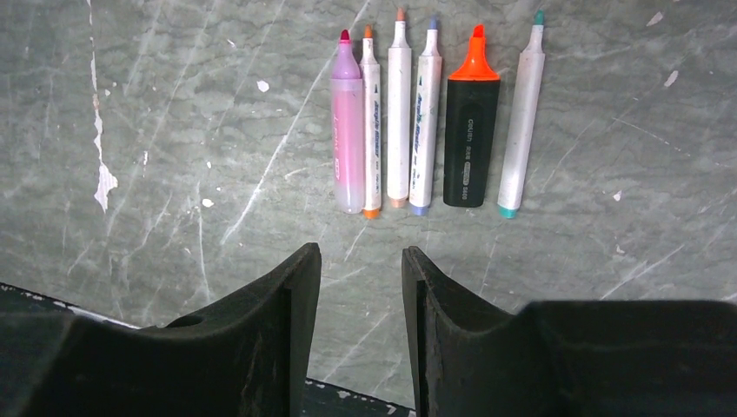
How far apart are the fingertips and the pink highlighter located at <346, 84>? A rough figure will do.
About 10 cm straight-line.

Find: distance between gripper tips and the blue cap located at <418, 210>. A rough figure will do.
About 9 cm straight-line.

